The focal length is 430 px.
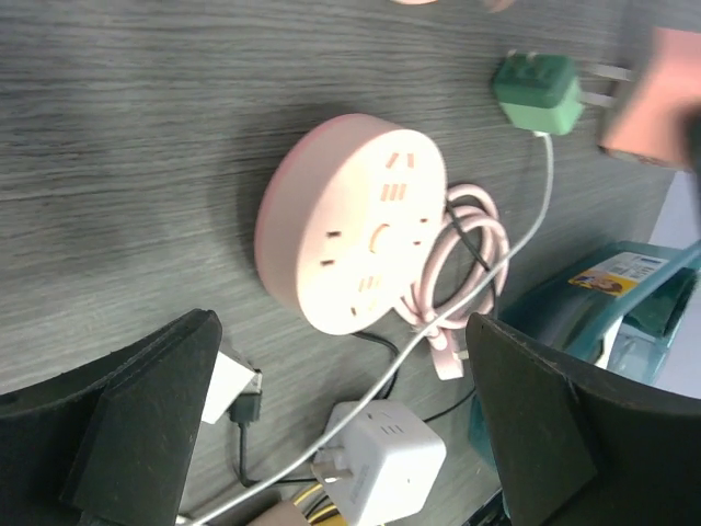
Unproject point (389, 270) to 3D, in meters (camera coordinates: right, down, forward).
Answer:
(0.019, 0.002, 0.214)

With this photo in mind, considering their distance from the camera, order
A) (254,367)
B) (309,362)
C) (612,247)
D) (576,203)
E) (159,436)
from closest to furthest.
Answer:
1. (159,436)
2. (254,367)
3. (309,362)
4. (576,203)
5. (612,247)

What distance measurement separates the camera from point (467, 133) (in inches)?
10.41

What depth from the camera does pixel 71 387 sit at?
8.2 cm

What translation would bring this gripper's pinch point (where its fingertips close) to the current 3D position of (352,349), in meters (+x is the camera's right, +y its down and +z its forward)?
(0.004, 0.034, 0.122)

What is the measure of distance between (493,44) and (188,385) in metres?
0.244

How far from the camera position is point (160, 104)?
15.1cm

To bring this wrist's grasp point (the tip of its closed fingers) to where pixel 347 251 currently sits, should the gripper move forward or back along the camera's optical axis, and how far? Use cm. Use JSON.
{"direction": "forward", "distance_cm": 3.5}

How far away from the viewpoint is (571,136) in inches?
13.84

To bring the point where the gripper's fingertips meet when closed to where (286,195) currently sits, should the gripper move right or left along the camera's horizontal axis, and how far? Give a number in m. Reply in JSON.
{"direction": "left", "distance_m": 0.022}

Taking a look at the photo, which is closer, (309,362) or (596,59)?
(309,362)

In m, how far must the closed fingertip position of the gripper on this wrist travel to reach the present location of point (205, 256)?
0.072

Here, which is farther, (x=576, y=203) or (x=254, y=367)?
(x=576, y=203)

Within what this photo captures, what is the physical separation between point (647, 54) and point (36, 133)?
0.204 m

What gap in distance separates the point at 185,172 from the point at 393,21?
120 millimetres

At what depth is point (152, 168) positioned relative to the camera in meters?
0.157

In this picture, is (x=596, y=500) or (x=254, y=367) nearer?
(x=596, y=500)

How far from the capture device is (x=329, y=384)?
0.270m

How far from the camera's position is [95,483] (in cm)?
7.7

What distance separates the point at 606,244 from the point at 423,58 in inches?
15.71

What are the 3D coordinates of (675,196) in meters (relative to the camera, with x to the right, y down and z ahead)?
(0.466, -0.099, 0.613)

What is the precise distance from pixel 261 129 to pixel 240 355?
10.8 centimetres

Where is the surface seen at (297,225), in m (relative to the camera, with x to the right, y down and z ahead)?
(-0.020, -0.015, 0.162)

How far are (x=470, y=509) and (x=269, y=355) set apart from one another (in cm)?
46.3

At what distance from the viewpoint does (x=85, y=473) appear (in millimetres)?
74

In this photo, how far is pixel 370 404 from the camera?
287 millimetres

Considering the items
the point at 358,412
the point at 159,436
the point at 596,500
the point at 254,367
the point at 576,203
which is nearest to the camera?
the point at 596,500
